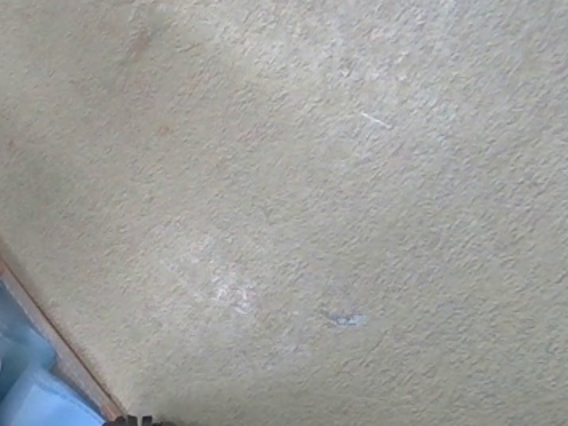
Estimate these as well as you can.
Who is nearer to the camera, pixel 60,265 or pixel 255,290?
Pixel 255,290

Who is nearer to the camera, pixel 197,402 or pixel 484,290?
Pixel 484,290

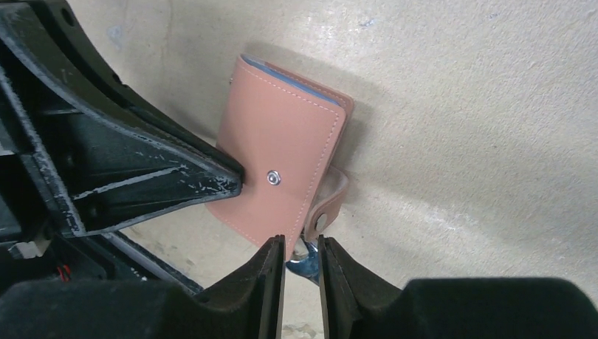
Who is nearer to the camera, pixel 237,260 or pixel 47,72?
Pixel 47,72

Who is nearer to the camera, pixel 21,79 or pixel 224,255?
Pixel 21,79

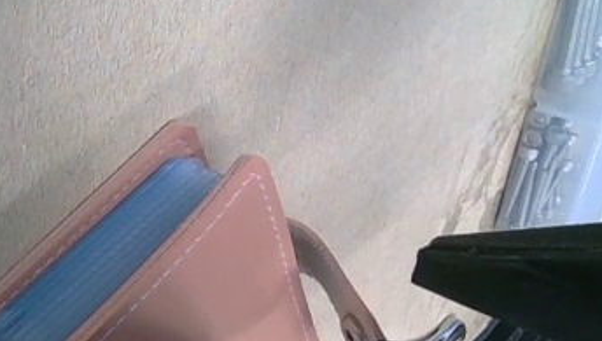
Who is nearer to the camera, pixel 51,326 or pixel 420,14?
Pixel 51,326

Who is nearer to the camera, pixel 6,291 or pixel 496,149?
Pixel 6,291

